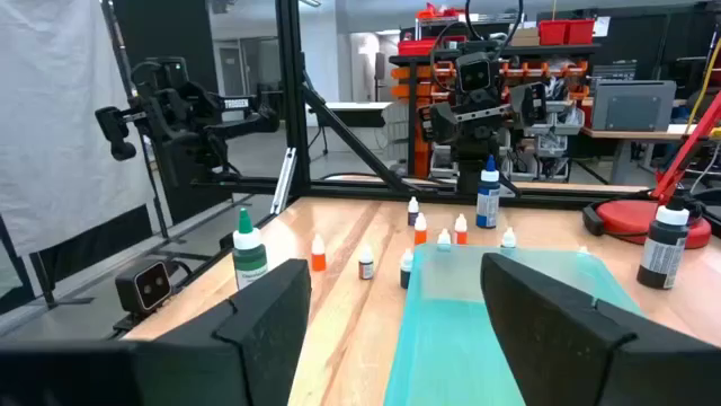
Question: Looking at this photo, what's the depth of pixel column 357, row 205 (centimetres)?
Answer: ~73.1 centimetres.

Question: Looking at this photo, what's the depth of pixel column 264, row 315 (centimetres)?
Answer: ~6.8 centimetres.

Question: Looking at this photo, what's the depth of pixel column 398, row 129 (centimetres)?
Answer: ~244.1 centimetres.

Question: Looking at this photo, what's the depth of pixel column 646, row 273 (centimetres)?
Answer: ~42.9 centimetres.

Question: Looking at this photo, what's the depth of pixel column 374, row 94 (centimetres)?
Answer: ~450.3 centimetres.

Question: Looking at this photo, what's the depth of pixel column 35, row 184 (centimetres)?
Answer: ~177.7 centimetres.

